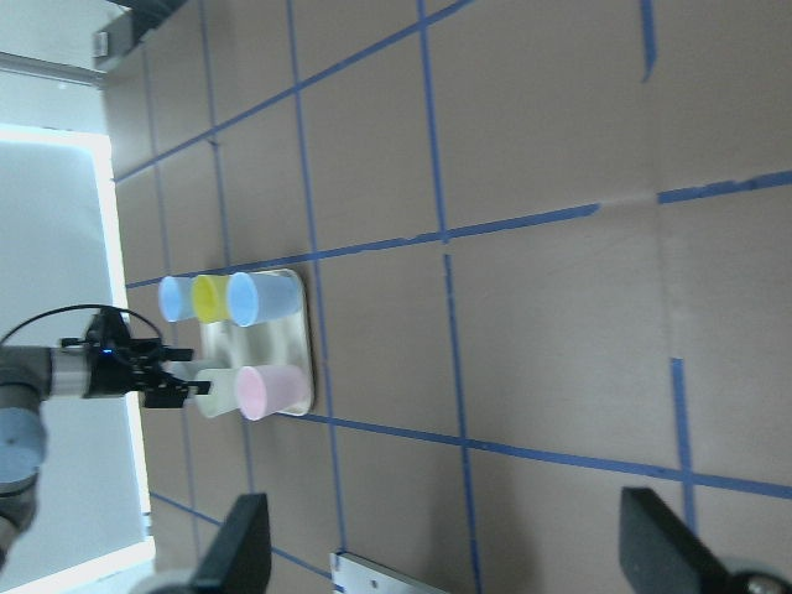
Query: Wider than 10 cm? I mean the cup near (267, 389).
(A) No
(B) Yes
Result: A
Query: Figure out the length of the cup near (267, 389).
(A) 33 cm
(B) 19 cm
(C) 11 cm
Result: C
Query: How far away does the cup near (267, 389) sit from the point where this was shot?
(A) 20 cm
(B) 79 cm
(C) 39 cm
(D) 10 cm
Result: B
